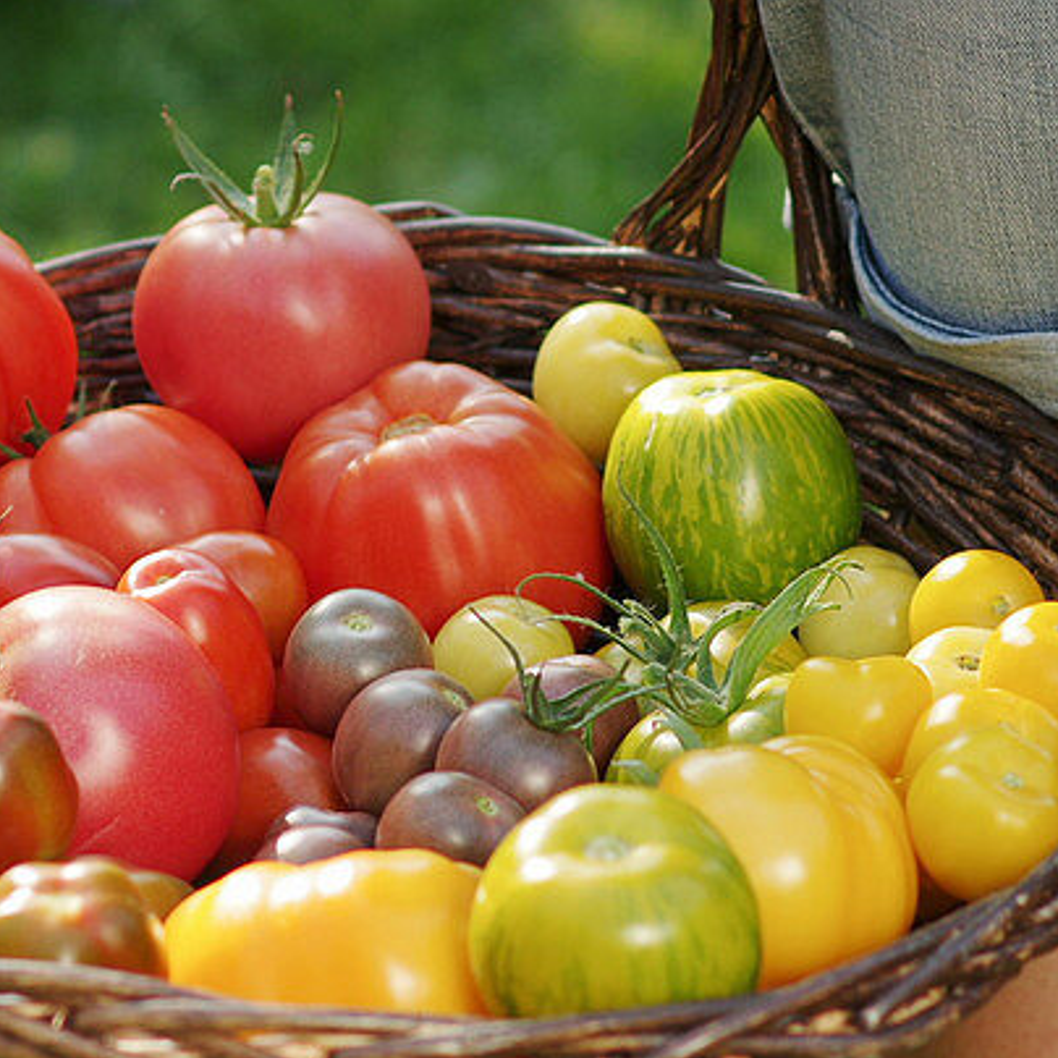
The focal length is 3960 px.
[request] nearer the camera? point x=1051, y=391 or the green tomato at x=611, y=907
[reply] the green tomato at x=611, y=907
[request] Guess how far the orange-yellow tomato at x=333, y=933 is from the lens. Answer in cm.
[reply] 84.2 cm
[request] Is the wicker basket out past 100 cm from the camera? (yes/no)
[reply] no
